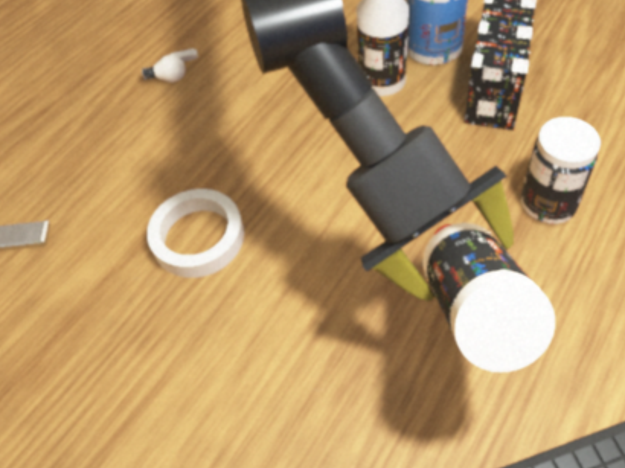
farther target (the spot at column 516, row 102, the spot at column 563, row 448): The spot at column 516, row 102.
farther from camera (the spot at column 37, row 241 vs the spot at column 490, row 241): The spot at column 37, row 241.
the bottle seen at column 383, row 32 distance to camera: 771 mm.
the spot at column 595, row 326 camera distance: 659 mm.
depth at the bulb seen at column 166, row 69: 875 mm.
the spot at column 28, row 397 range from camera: 670 mm.
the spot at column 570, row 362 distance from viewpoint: 642 mm.
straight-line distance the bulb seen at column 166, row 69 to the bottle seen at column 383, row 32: 296 mm.
